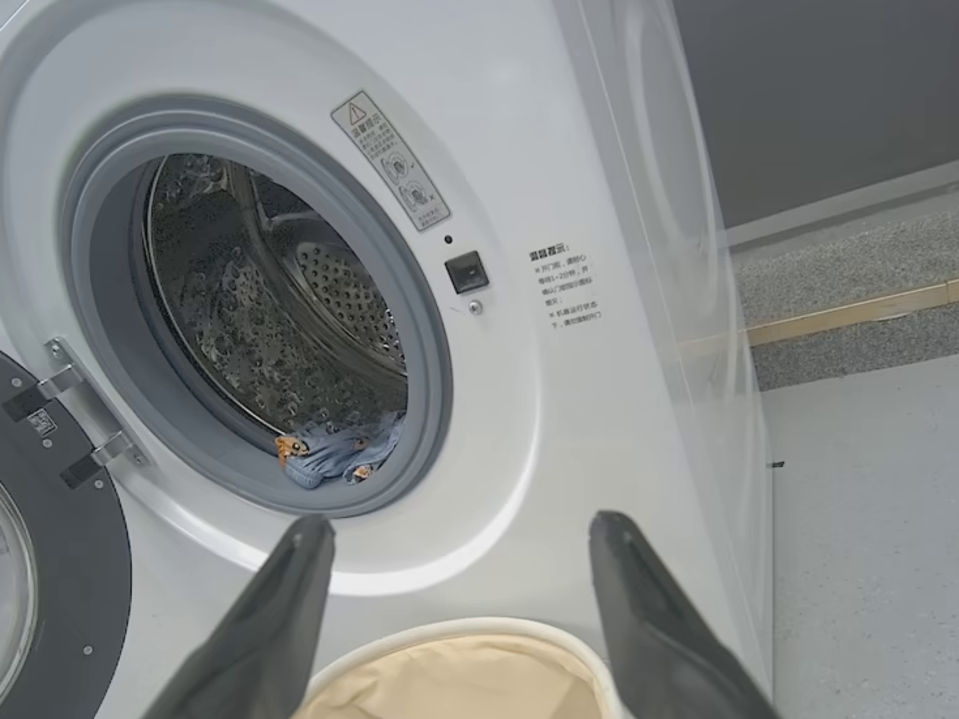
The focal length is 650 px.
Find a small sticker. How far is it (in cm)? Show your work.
Position in the image: (358, 116)
Edges: (347, 101), (439, 222)
Apparent size = √((439 - 347)² + (222 - 101)²) = 152 px
Real size ≈ 8.4 cm
Distance = focal length · real size / apparent size = 650 · 8.4 / 152 = 35.9 cm
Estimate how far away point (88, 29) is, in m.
0.395
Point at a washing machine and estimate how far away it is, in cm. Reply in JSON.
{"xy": [219, 201], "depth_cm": 76.3}
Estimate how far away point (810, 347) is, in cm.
97.5
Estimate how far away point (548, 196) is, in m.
0.338
